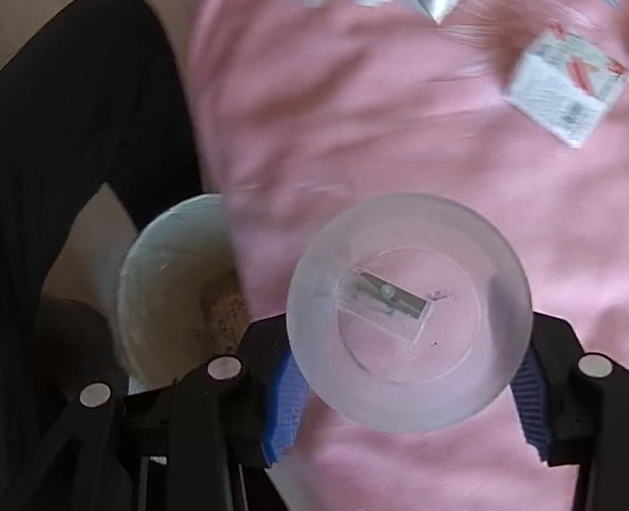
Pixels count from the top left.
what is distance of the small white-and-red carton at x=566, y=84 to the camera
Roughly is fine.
20 cm
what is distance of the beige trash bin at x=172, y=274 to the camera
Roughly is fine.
58 cm
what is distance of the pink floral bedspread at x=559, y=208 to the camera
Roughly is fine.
22 cm
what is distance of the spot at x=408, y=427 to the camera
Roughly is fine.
9 cm
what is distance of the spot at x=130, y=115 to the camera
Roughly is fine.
45 cm
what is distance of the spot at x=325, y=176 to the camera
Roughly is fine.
24 cm
